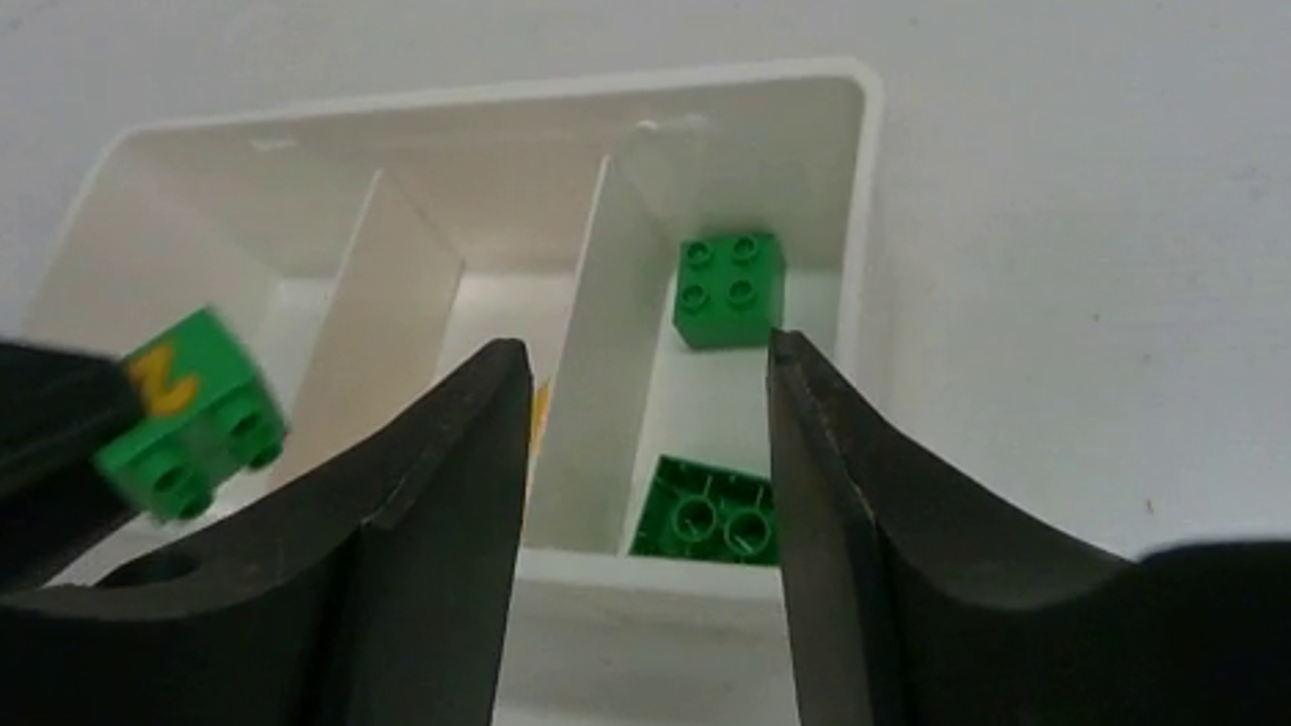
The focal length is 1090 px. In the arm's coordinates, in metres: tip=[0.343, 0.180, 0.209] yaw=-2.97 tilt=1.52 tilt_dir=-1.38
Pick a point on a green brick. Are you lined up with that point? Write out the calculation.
Green brick: pixel (730, 273)
Going straight down, the gripper lands at: (909, 685)
Gap right in the picture ≈ -0.037 m
Gap up in the picture ≈ 0.122 m
Picture right, in the arm's axes = (cos(yaw), sin(yaw)) = (cos(-2.97), sin(-2.97)) = (-0.985, -0.171)
Picture up, in the arm's axes = (-sin(yaw), cos(yaw)) = (0.171, -0.985)
Move = gap right * picture right + gap up * picture up = -0.037 * (-0.985, -0.171) + 0.122 * (0.171, -0.985) = (0.057, -0.114) m
Goal = tip + move = (0.343, 0.180) + (0.057, -0.114) = (0.400, 0.066) m
Length of the move = sqrt(0.057^2 + (-0.114)^2) = 0.127 m
Lined up (within 0.02 m)? 0.127 >= 0.02, so no
